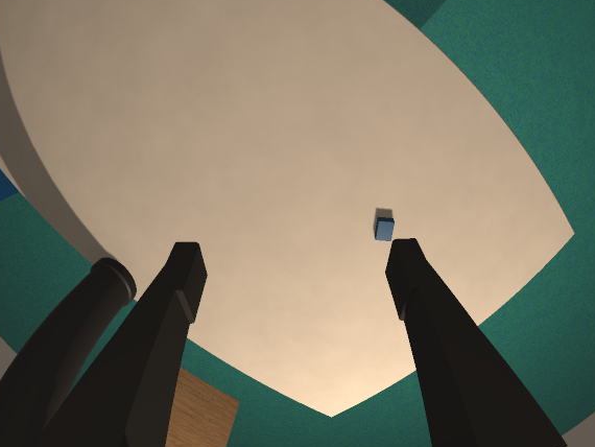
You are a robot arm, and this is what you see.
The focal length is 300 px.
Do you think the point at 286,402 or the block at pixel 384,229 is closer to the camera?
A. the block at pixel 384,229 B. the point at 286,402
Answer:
A.
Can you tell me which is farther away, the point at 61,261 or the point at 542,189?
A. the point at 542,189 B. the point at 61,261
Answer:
B.
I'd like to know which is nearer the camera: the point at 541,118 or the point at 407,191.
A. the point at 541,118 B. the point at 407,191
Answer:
B.
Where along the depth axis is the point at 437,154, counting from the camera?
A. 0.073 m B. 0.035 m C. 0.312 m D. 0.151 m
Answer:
C.
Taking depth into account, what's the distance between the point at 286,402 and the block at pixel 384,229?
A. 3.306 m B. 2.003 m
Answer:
B.
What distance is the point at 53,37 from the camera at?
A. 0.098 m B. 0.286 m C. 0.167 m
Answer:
B.
